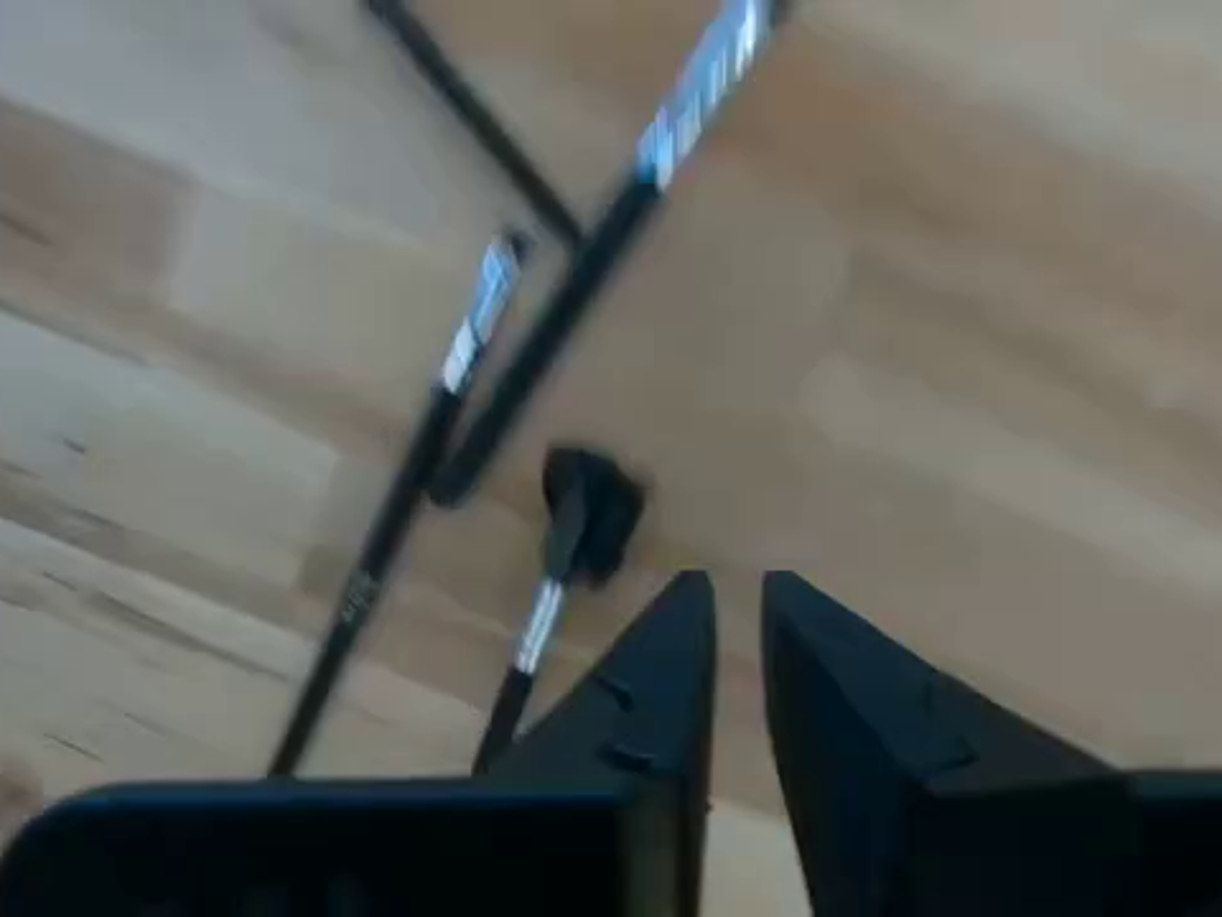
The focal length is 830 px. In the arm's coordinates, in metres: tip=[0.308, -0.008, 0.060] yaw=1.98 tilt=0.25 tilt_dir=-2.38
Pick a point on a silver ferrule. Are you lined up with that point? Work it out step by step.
Silver ferrule: at (719, 62)
Where the gripper would land: (750, 506)
Offset right in the image ≈ -0.007 m
Offset up in the image ≈ 0.091 m
Image right, in the arm's axes = (cos(yaw), sin(yaw)) = (cos(1.98), sin(1.98)) = (-0.398, 0.917)
Image up, in the arm's axes = (-sin(yaw), cos(yaw)) = (-0.917, -0.398)
Move = offset right × image right + offset up × image up = -0.007 × (-0.398, 0.917) + 0.091 × (-0.917, -0.398) = (-0.081, -0.043) m
Goal = tip + move = (0.308, -0.008) + (-0.081, -0.043) = (0.227, -0.051) m
Length of the move = √((-0.081)² + (-0.043)²) = 0.092 m
Lined up (within 0.02 m)? 0.092 ≥ 0.02, so no
